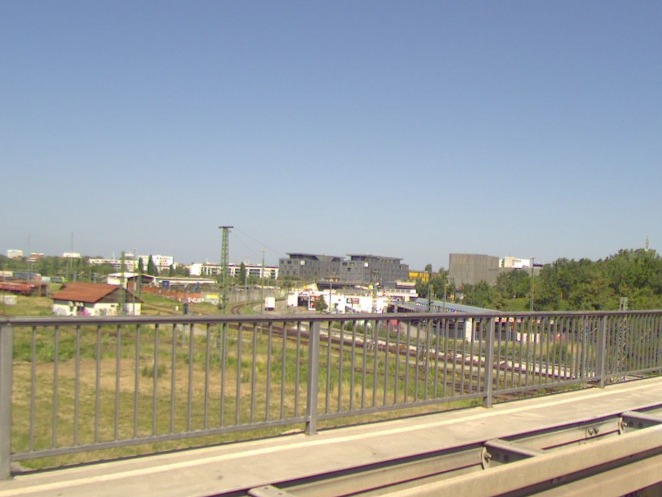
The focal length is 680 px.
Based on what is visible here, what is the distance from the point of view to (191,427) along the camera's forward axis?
4222 cm

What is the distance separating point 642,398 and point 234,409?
42372 millimetres

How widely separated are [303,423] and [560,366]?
124 feet

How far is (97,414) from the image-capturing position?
149 ft

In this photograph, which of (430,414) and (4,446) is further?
(430,414)

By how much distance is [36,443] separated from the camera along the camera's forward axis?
3775 centimetres

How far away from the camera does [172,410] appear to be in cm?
4697

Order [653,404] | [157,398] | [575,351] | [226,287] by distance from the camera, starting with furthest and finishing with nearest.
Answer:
[226,287] → [157,398] → [575,351] → [653,404]

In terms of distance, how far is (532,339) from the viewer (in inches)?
301

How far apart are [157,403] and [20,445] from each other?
13273mm

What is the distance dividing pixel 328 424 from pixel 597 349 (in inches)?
1435

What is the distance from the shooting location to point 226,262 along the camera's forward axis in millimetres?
71690

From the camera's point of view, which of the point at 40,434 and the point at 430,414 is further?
the point at 430,414

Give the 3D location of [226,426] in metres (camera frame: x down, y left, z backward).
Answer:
(10.75, 6.46, -42.77)

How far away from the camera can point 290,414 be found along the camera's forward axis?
46.8 metres

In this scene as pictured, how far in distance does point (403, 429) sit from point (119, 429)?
681 inches

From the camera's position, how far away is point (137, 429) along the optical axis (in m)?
40.9

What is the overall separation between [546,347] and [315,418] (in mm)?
39258

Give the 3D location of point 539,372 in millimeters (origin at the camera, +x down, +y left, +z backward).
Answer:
(1385, -2422, -7683)

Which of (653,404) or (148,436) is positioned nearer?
(653,404)

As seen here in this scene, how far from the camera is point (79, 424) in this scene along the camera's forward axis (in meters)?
41.8

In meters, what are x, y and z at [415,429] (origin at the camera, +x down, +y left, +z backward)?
(11.21, -5.49, -42.97)

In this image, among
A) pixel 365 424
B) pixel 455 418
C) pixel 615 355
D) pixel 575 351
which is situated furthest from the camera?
pixel 455 418
